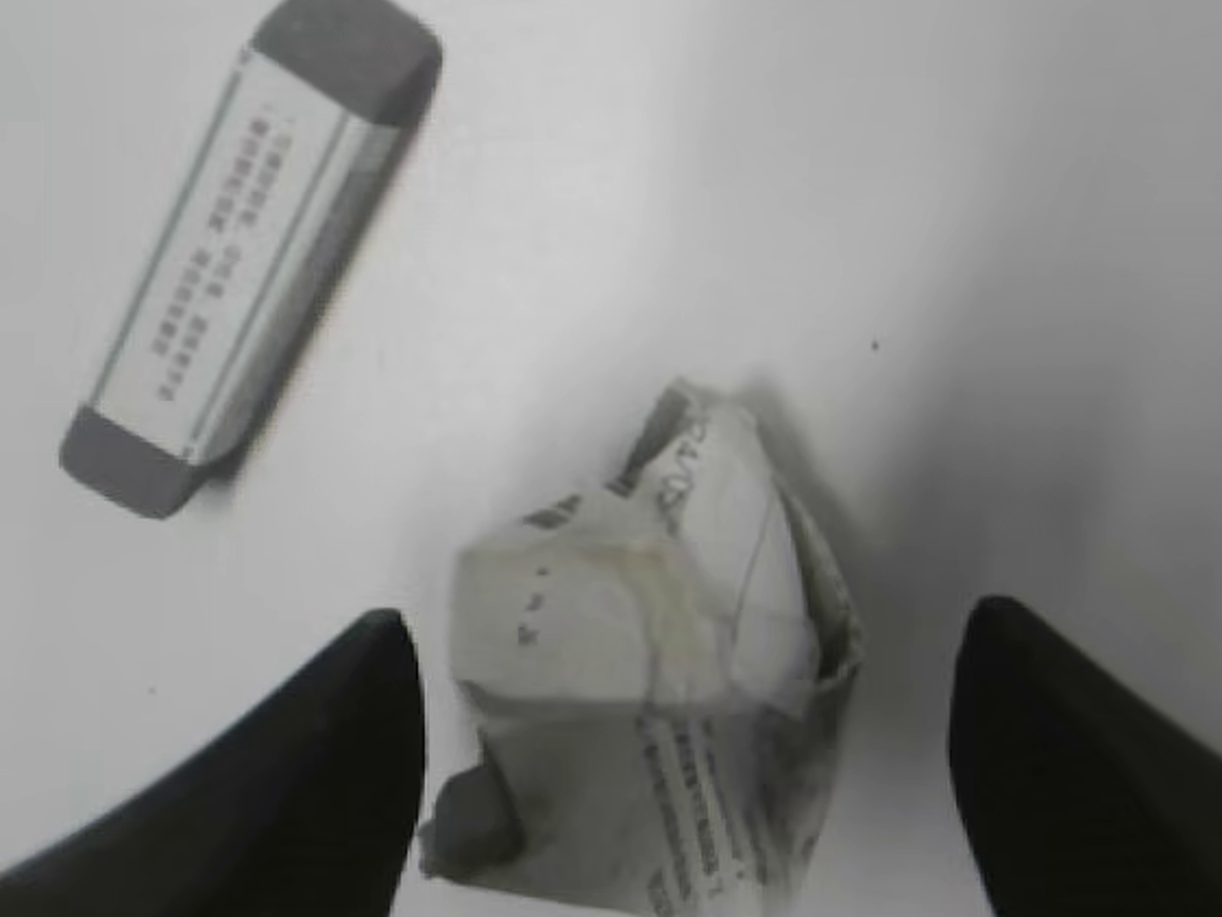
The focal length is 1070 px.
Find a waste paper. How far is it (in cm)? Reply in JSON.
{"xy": [656, 704], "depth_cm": 10.5}
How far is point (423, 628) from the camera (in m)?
0.137
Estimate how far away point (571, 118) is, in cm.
11.9
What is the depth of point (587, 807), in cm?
11.6
